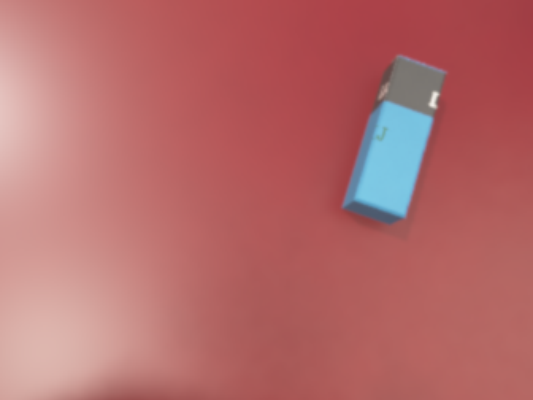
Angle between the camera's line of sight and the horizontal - 74 degrees
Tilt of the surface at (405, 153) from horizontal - 0 degrees
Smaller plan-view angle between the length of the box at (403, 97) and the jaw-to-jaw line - 73 degrees
